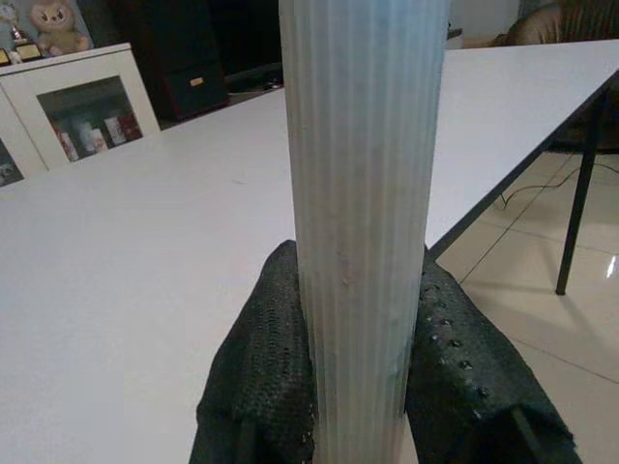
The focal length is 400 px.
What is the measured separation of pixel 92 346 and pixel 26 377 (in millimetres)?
41

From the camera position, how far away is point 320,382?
0.073m

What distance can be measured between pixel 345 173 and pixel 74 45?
1592 mm

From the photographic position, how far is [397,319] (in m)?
0.065

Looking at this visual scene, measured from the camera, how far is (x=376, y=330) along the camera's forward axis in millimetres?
64

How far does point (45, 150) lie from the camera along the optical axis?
105.9 cm

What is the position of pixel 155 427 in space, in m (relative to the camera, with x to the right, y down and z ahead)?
(-0.086, 0.106, 0.213)

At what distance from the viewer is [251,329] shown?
0.064 metres

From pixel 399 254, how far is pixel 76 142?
4.347ft

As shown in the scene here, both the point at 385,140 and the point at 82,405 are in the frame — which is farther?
the point at 82,405

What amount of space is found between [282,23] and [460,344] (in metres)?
0.056

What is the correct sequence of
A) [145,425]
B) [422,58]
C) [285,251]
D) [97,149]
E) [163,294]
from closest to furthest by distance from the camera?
[422,58], [285,251], [145,425], [163,294], [97,149]

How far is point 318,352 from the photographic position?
70 mm

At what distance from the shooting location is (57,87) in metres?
1.056

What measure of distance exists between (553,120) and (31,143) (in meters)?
1.178

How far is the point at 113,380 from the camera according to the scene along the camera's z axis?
0.244 meters

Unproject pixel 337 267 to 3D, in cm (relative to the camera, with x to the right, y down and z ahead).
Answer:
(0.4, 0.5, 6.1)

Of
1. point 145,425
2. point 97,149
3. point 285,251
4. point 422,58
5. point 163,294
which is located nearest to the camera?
point 422,58

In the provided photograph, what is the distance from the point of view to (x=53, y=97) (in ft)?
3.468

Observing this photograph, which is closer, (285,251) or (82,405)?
(285,251)

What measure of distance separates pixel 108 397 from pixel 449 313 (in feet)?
0.774

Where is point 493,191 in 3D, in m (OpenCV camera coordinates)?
(0.176, -0.040, 0.383)

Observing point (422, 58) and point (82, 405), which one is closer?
point (422, 58)
